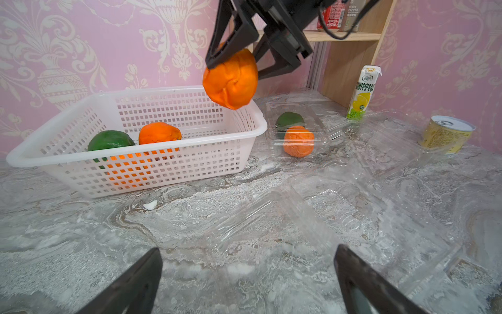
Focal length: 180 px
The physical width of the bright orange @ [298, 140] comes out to 6.1 cm.
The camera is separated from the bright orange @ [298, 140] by 36.6 cm.
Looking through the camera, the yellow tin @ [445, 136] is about 40.2 cm away.
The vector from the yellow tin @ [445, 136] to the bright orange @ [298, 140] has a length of 34.7 cm.
